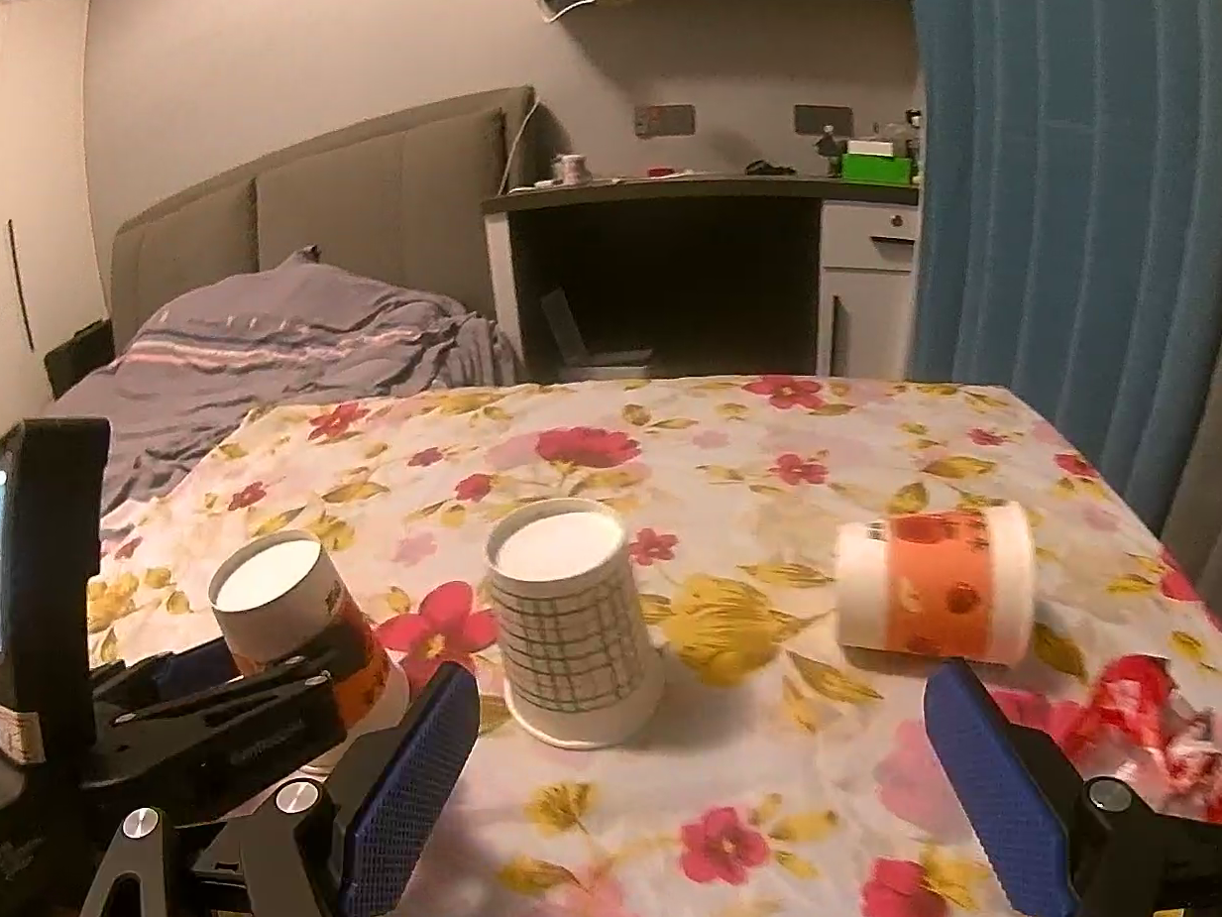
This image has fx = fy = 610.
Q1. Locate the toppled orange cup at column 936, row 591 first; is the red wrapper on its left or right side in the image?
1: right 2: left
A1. 1

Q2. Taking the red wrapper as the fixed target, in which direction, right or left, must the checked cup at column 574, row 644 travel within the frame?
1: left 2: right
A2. 2

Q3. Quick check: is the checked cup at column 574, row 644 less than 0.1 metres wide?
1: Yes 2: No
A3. 1

